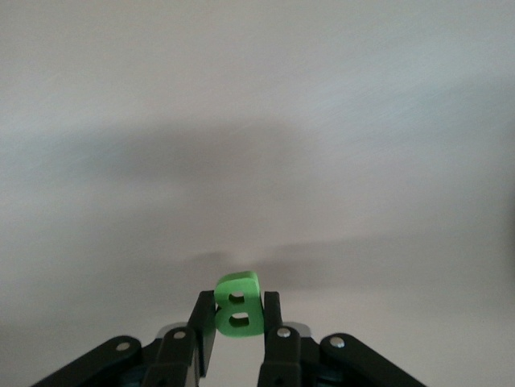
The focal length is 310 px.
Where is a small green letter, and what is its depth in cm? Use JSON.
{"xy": [238, 318], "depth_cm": 15.9}
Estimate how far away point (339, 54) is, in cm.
17.1
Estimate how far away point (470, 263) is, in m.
0.19
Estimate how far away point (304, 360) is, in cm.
10.6
